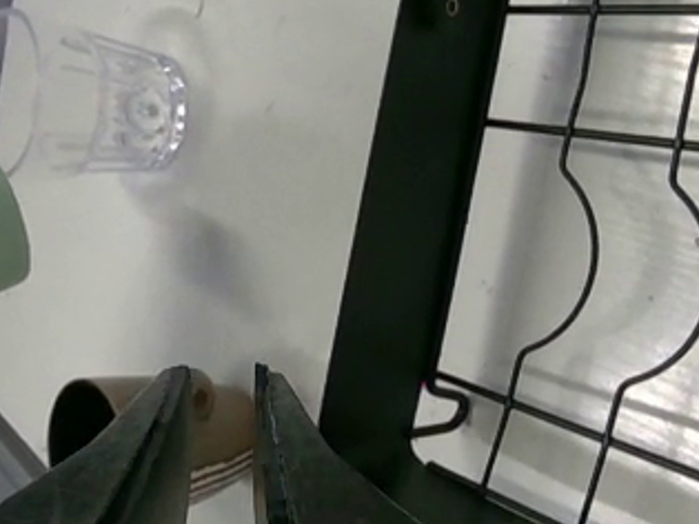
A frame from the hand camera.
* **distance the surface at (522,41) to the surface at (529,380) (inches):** 4.8
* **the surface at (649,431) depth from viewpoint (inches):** 11.3
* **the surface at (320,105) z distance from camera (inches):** 15.4
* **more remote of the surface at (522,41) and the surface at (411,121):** surface at (522,41)
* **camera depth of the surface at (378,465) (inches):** 12.1
